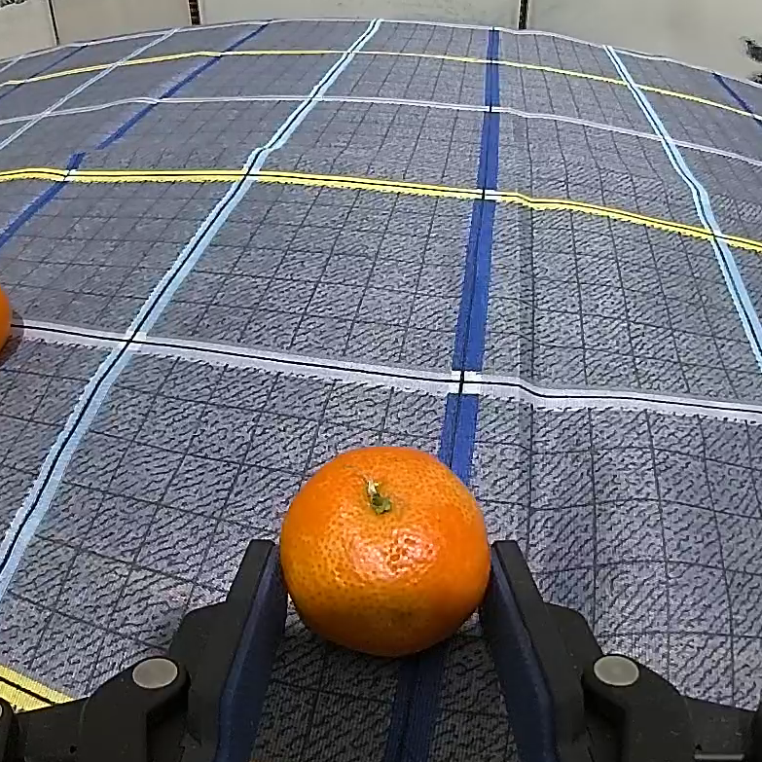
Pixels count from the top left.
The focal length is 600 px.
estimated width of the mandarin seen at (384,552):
3.7 centimetres
